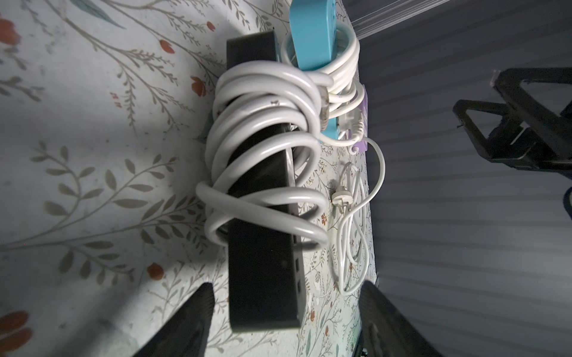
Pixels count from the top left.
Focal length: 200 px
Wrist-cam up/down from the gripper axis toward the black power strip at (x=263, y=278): up
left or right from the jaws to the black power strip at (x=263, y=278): left
